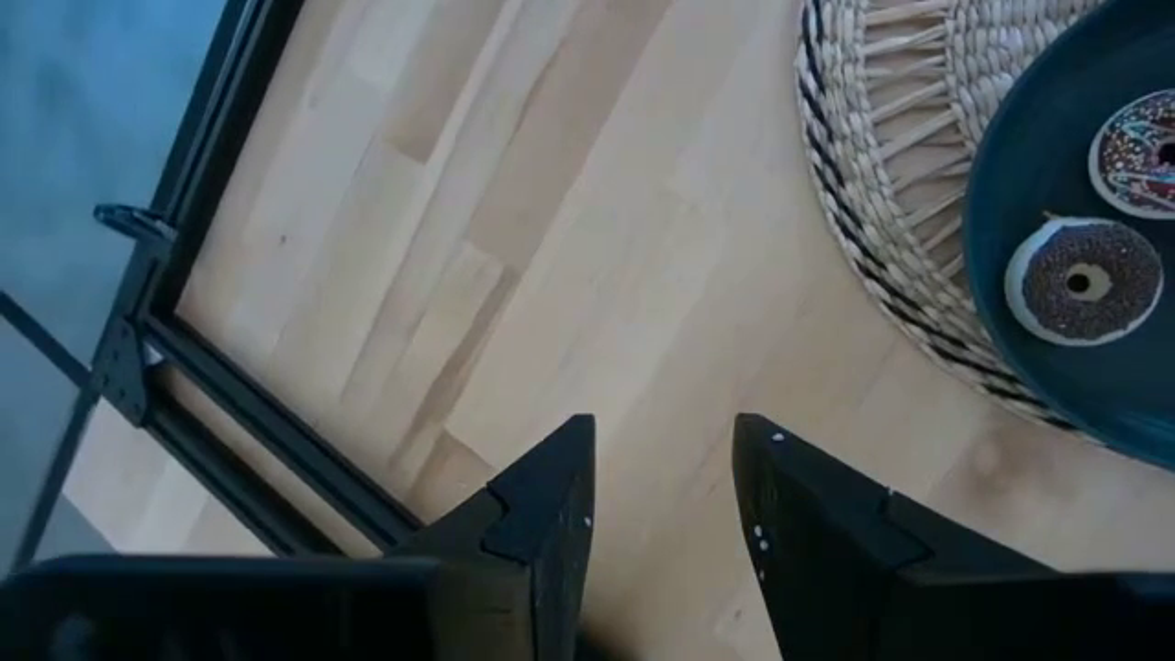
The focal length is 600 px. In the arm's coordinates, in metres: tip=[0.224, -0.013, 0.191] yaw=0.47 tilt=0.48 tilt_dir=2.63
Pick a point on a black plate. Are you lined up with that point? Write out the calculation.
Black plate: at (1107, 384)
Spot straight below the gripper: (725, 392)
Error right in the image ≈ 0.152 m
Error up in the image ≈ 0.006 m
Image right, in the arm's axes = (cos(yaw), sin(yaw)) = (cos(0.47), sin(0.47)) = (0.892, 0.453)
Image up, in the arm's axes = (-sin(yaw), cos(yaw)) = (-0.453, 0.892)
Move = error right · image right + error up · image up = 0.152 · (0.892, 0.453) + 0.006 · (-0.453, 0.892) = (0.133, 0.074) m
Goal = tip + move = (0.224, -0.013) + (0.133, 0.074) = (0.357, 0.061) m
Length of the move = √(0.133² + 0.074²) = 0.152 m
Lined up (within 0.02 m)? 0.152 ≥ 0.02, so no
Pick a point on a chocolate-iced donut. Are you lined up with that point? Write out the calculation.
Chocolate-iced donut: at (1084, 278)
Spot straight below the gripper: (725, 392)
Error right in the image ≈ 0.143 m
Error up in the image ≈ 0.047 m
Image right, in the arm's axes = (cos(yaw), sin(yaw)) = (cos(0.47), sin(0.47)) = (0.892, 0.453)
Image up, in the arm's axes = (-sin(yaw), cos(yaw)) = (-0.453, 0.892)
Move = error right · image right + error up · image up = 0.143 · (0.892, 0.453) + 0.047 · (-0.453, 0.892) = (0.106, 0.107) m
Goal = tip + move = (0.224, -0.013) + (0.106, 0.107) = (0.330, 0.094) m
Length of the move = √(0.106² + 0.107²) = 0.151 m
Lined up (within 0.02 m)? 0.151 ≥ 0.02, so no
